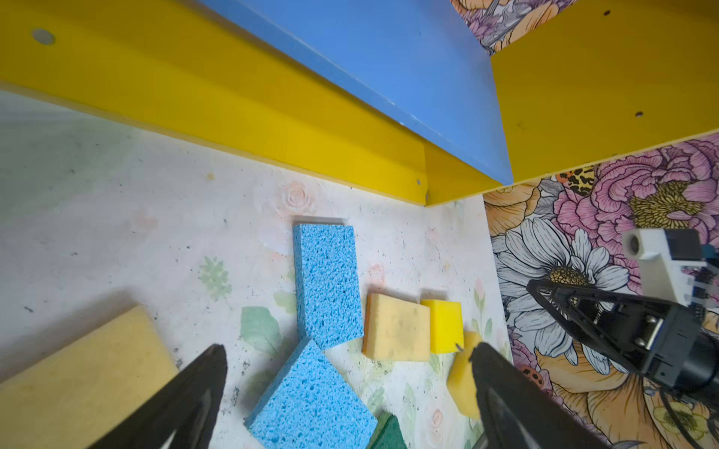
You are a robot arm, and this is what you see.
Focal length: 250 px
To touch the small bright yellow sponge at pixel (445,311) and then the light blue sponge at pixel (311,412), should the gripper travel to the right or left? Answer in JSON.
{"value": "left"}

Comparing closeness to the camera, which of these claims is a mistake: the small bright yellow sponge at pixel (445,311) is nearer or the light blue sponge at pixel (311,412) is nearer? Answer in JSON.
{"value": "the small bright yellow sponge is nearer"}

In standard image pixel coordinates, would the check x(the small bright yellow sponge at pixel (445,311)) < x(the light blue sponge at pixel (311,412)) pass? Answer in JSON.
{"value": "no"}

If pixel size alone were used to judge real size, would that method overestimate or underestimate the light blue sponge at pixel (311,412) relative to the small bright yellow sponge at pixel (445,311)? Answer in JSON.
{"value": "overestimate"}

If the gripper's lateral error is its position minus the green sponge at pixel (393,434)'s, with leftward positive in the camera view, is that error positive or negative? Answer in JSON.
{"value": "positive"}

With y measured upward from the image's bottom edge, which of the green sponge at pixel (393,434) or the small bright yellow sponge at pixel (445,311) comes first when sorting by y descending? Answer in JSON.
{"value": "the small bright yellow sponge"}

